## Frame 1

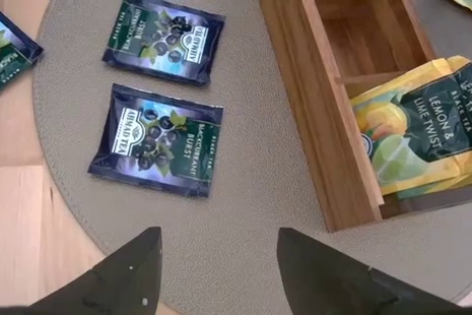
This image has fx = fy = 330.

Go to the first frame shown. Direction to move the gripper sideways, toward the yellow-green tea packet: right.
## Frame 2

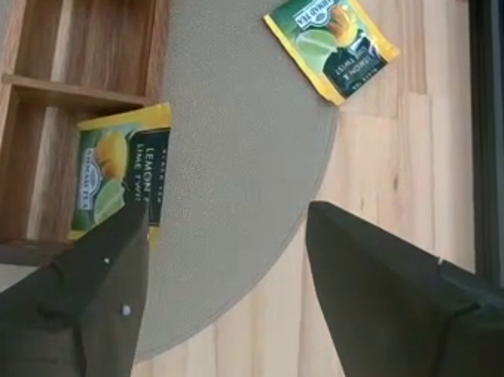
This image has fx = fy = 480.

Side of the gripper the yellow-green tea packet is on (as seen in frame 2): left
